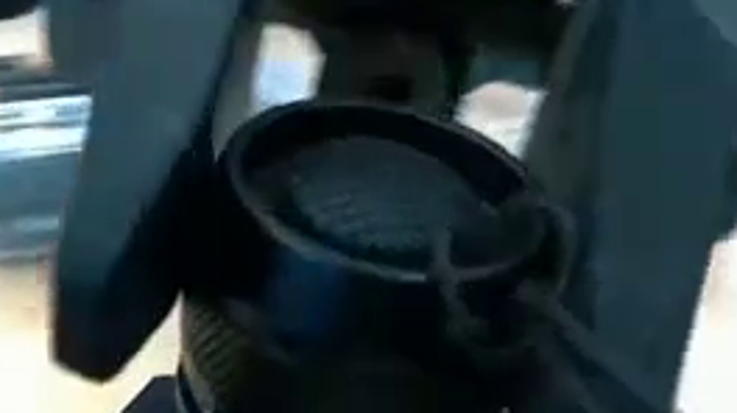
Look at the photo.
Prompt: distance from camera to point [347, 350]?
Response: 62 mm

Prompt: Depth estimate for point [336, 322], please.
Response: 62 mm

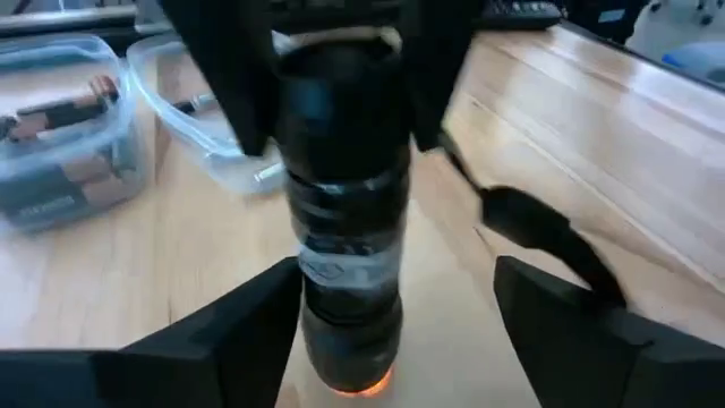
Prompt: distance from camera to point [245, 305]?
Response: 73 mm

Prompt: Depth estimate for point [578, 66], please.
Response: 328 mm

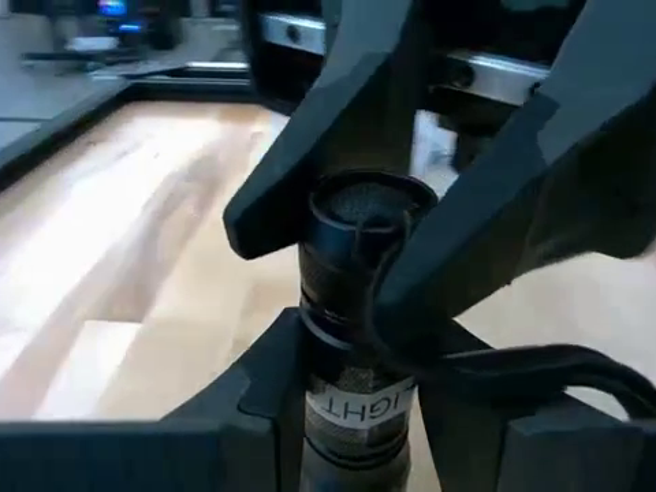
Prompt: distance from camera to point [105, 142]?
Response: 376 mm

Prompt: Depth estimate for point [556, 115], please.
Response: 72 mm

